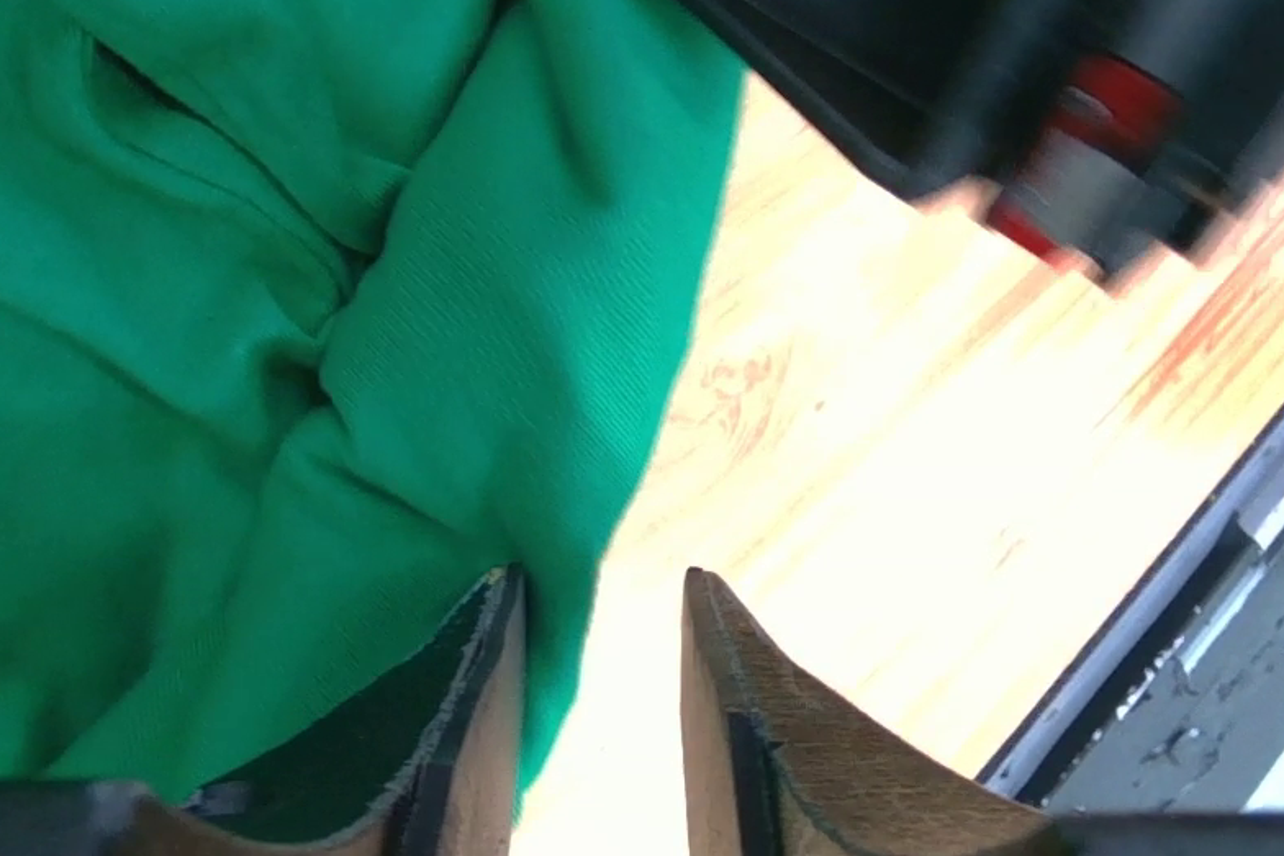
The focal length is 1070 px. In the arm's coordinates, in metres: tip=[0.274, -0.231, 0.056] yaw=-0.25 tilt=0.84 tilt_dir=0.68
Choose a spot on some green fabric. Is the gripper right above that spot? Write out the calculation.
Green fabric: pixel (95, 352)
Where the gripper would land: (574, 582)
Gap right in the picture ≈ -0.056 m
Gap up in the picture ≈ 0.033 m
Picture right, in the arm's axes = (cos(yaw), sin(yaw)) = (cos(-0.25), sin(-0.25)) = (0.969, -0.247)
Picture up, in the arm's axes = (-sin(yaw), cos(yaw)) = (0.247, 0.969)
Move = gap right · picture right + gap up · picture up = -0.056 · (0.969, -0.247) + 0.033 · (0.247, 0.969) = (-0.046, 0.046) m
Target = tip + move = (0.274, -0.231) + (-0.046, 0.046) = (0.228, -0.185) m
Length of the move = √((-0.046)² + 0.046²) = 0.065 m
Lined up (within 0.02 m)? 0.065 ≥ 0.02, so no
